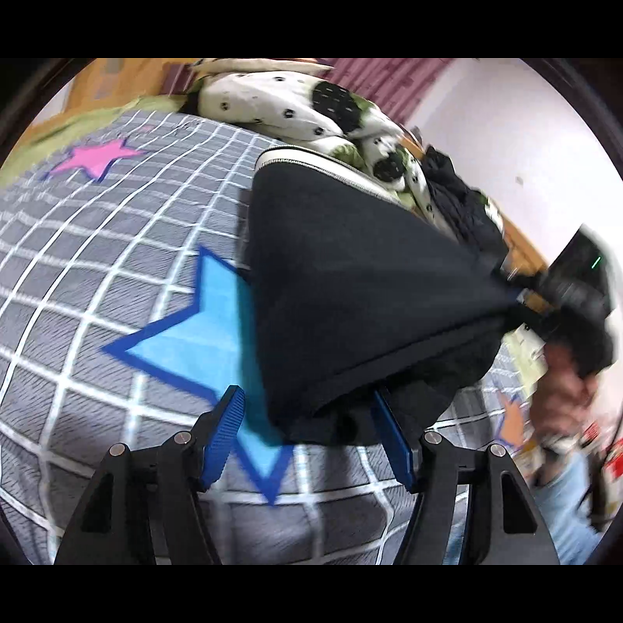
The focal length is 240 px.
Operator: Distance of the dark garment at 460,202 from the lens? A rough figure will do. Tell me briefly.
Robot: Roughly 704mm.
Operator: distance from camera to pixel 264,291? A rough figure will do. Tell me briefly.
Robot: The depth is 125mm.
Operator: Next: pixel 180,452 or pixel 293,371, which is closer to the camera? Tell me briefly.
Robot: Pixel 180,452, by the look of it.
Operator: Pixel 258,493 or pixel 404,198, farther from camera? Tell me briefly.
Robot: I'd go with pixel 404,198.
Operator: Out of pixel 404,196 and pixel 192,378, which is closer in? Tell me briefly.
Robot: Pixel 192,378 is closest.
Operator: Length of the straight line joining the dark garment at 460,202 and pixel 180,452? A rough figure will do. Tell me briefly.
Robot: Somewhere around 1054mm.
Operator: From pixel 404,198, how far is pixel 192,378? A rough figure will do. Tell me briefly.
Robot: It's about 851mm.
